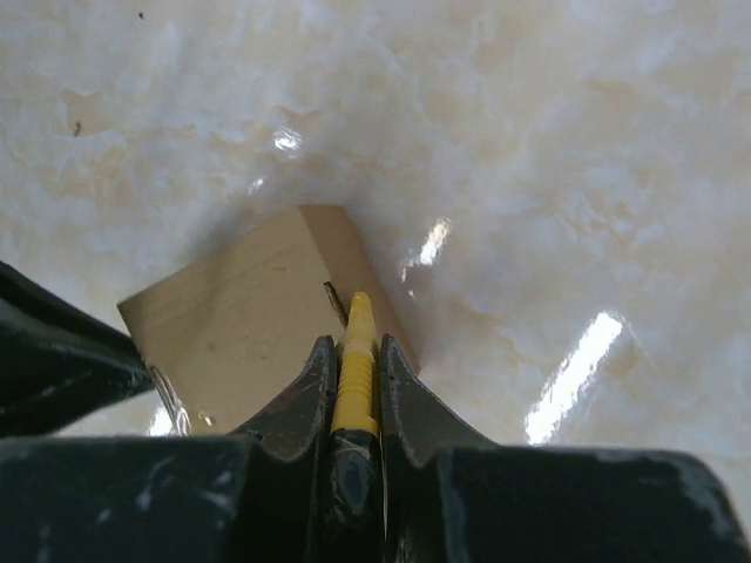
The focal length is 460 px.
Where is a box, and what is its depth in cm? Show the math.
Pixel: (225, 331)
Edge pixels: (156, 382), (376, 277)
Size in the image = √((376 − 156)² + (382 − 277)²) = 244 px
Actual size ≈ 12.4 cm
Depth = focal length × actual size ÷ size in the image = 460 × 12.4 ÷ 244 = 23.4 cm
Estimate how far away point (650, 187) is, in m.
0.220
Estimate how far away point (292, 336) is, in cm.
20.9
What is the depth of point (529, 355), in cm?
24.4
